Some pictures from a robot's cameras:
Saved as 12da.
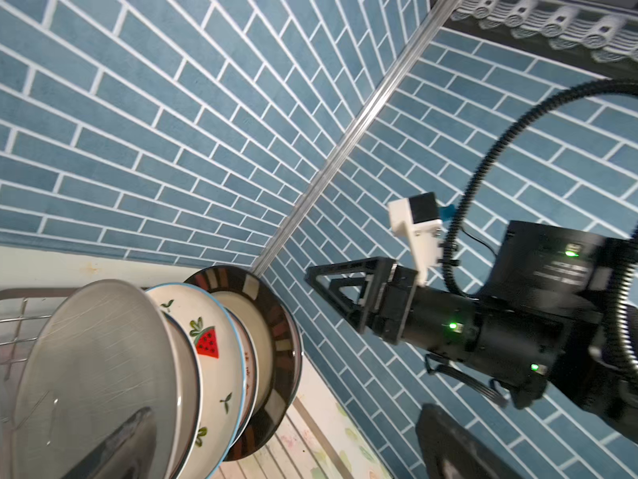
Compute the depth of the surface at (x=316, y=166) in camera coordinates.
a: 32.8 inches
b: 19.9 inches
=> a: 32.8 inches
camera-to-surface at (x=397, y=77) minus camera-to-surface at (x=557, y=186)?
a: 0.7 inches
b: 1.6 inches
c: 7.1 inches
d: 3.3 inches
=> c: 7.1 inches
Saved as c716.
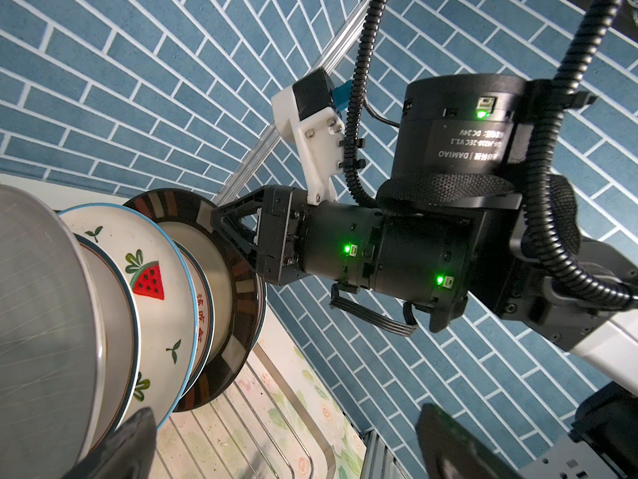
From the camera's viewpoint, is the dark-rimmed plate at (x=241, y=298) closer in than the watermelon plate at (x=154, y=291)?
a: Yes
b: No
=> b: No
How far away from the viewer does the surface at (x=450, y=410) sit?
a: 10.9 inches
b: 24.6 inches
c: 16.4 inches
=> b: 24.6 inches
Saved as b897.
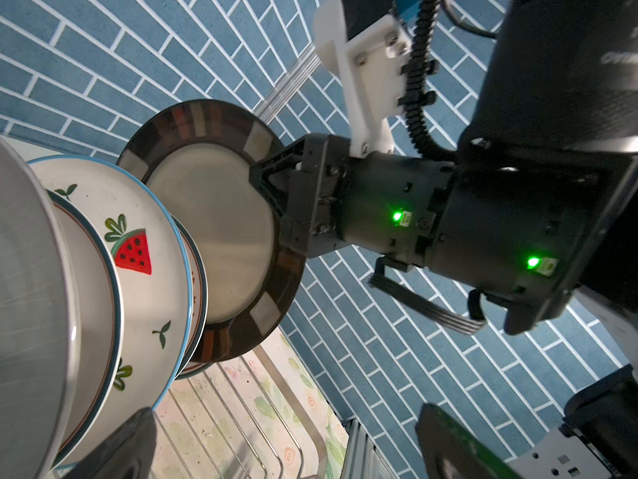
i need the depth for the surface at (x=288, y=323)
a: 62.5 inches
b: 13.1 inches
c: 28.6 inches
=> c: 28.6 inches
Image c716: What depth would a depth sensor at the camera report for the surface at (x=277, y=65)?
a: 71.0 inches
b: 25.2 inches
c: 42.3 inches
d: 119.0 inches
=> b: 25.2 inches
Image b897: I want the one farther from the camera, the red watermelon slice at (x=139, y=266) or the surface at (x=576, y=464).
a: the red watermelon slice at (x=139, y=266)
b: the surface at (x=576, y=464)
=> b: the surface at (x=576, y=464)
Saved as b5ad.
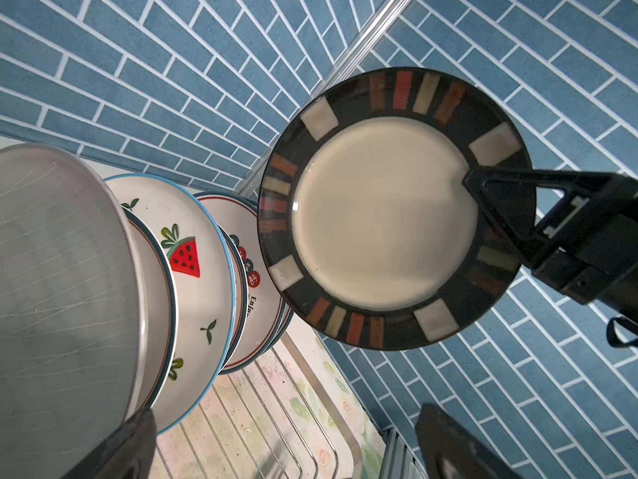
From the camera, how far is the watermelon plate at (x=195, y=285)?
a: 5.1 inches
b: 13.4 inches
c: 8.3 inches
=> c: 8.3 inches
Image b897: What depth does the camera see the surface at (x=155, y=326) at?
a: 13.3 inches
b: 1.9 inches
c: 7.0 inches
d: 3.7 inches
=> c: 7.0 inches
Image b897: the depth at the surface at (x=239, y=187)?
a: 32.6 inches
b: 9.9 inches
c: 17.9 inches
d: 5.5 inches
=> b: 9.9 inches
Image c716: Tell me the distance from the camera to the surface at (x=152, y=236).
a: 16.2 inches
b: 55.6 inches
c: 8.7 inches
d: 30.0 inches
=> c: 8.7 inches
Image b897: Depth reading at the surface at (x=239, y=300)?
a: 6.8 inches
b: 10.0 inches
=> b: 10.0 inches
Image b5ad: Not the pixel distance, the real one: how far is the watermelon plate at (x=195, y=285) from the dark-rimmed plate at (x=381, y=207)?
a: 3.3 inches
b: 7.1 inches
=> b: 7.1 inches
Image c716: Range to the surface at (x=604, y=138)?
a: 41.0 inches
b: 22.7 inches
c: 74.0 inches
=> b: 22.7 inches
